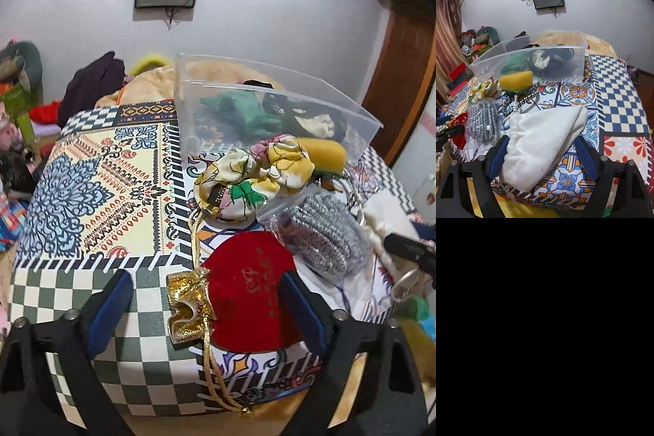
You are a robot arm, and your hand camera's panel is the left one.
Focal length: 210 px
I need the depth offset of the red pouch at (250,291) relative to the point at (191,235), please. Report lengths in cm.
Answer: -3.7
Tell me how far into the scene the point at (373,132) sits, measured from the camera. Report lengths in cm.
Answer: 19.7
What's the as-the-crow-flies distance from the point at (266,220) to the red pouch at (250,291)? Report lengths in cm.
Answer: 5.6
